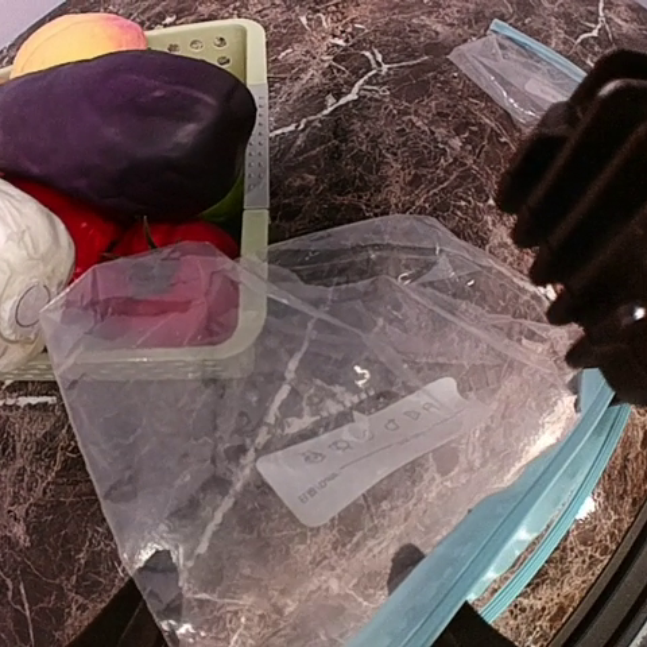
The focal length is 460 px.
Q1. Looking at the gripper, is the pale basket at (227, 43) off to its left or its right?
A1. left

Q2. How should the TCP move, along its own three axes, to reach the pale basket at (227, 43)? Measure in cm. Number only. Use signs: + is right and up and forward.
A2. [-3.3, 14.5, 23.6]

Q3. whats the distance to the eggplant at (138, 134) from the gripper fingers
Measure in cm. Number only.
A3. 14.8

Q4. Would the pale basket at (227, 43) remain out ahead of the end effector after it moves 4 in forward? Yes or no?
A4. yes

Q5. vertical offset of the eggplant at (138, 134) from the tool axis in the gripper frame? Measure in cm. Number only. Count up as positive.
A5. 8.8

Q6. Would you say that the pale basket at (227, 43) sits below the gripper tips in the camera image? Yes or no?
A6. no

